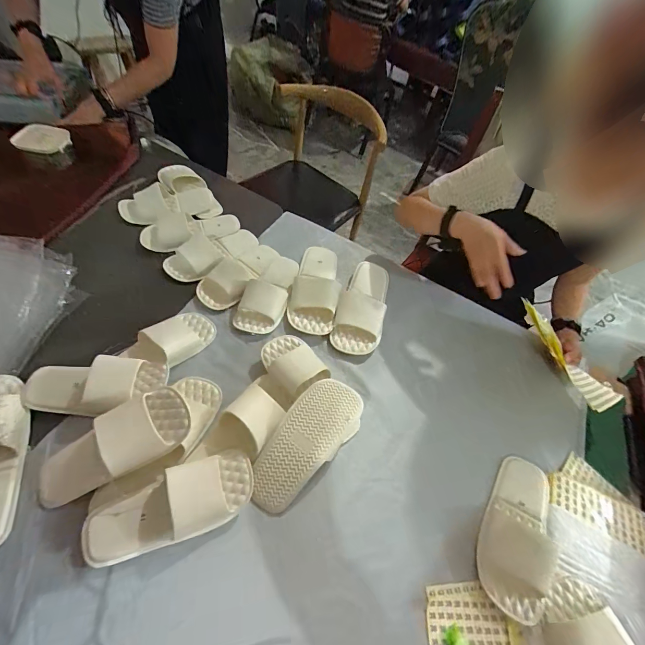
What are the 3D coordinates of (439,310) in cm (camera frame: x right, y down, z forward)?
(28.2, -3.0, 76.0)

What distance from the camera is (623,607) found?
0.471 metres

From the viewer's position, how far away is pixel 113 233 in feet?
2.444

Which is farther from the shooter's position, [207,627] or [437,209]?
[437,209]

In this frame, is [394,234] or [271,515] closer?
[271,515]

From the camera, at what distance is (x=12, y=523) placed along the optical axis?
0.443 meters

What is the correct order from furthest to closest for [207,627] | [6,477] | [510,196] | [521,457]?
[510,196] > [521,457] > [6,477] > [207,627]

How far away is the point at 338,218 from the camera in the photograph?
49.29 inches

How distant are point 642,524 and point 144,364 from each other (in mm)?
906

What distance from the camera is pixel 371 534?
1.650 feet

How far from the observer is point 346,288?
722 mm

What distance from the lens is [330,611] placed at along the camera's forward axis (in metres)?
0.445

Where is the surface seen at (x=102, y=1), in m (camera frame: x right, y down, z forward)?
(-0.710, -1.040, 1.004)

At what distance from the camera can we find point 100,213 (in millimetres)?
765

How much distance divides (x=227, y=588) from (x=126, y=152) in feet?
3.336

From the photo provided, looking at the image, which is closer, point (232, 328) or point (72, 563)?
point (72, 563)

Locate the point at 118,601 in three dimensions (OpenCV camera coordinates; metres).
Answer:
(-0.272, 0.372, 0.419)

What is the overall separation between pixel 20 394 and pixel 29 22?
37.90 inches

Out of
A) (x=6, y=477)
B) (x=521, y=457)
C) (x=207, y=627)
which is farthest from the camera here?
(x=521, y=457)

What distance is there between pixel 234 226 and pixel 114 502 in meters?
0.622

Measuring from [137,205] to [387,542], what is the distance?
2.942ft

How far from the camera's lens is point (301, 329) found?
67.3 centimetres

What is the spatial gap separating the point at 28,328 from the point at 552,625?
988mm
